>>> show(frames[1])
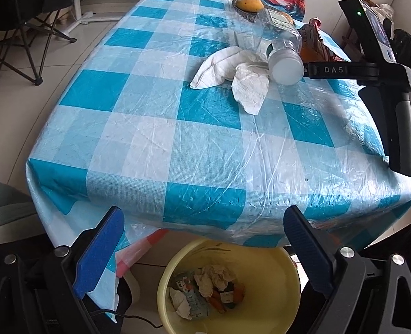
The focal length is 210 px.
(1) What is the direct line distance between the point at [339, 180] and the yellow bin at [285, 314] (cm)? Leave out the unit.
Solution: 26.9
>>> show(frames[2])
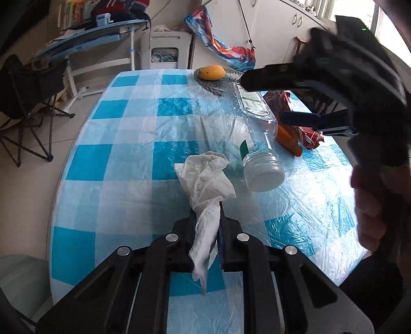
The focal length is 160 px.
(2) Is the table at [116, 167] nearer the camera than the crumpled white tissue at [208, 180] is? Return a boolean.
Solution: false
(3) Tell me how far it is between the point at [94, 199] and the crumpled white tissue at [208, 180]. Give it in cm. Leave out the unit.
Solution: 11.5
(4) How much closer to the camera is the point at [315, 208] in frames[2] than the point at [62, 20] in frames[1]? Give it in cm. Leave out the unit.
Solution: 79.0
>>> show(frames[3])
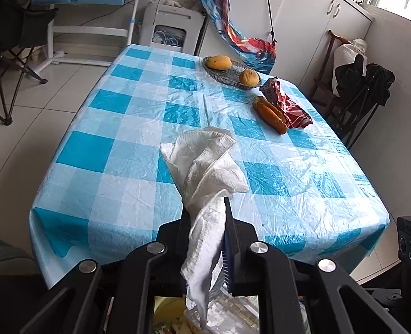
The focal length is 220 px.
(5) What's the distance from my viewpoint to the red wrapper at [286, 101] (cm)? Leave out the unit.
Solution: 43.2
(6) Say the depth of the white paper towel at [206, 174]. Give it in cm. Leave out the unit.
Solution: 11.2
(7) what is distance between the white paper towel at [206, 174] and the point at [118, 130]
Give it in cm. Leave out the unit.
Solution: 18.8
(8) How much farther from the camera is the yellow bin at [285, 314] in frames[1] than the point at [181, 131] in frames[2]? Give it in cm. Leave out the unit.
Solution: 7.3
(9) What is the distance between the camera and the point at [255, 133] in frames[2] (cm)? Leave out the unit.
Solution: 15.1
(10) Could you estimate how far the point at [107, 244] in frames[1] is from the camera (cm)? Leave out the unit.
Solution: 8.7
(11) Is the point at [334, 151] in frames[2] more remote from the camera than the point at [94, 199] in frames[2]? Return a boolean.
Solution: true
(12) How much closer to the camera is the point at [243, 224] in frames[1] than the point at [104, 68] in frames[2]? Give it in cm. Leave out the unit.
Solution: 81.3
